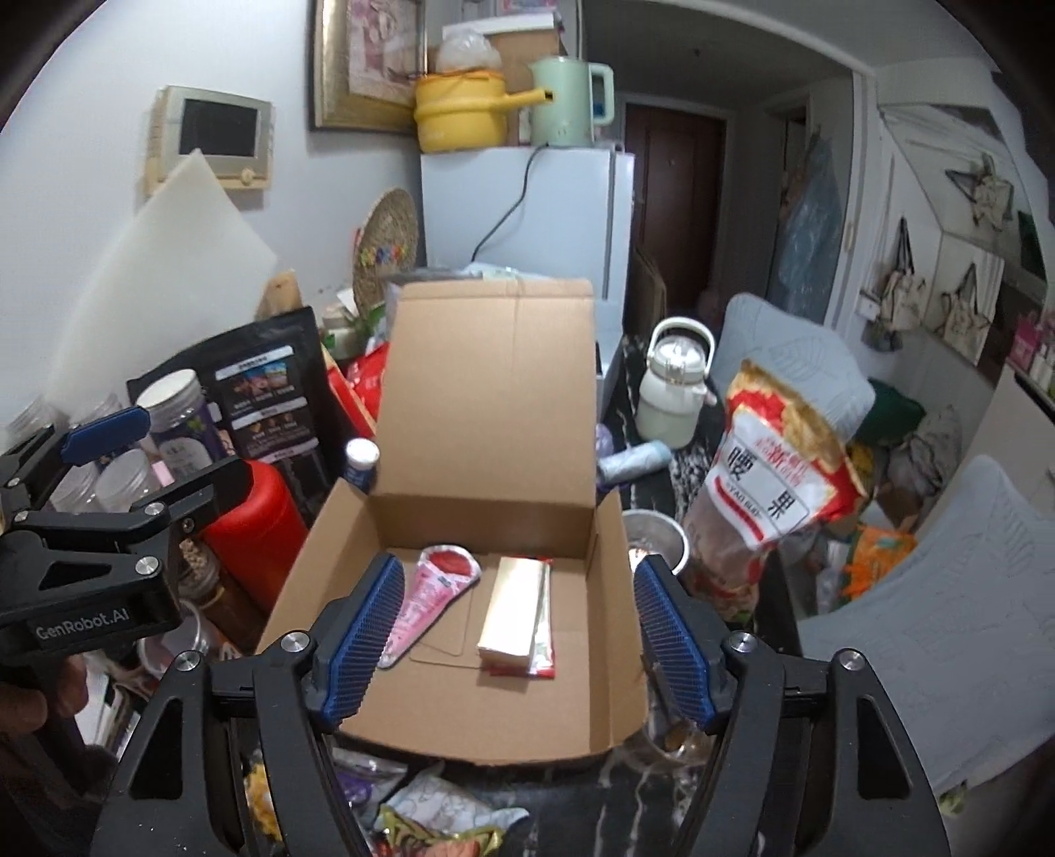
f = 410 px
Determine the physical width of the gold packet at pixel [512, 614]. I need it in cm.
Approximately 4.4 centimeters.
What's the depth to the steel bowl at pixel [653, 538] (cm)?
Approximately 43.8 centimeters.
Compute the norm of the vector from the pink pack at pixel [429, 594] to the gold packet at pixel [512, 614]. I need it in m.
Approximately 0.101 meters.
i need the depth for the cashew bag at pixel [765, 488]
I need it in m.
Approximately 0.308 meters.
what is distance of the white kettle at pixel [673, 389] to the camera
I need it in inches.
Approximately 21.2 inches.
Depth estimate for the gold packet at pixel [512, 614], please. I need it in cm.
Approximately 33.9 centimeters.
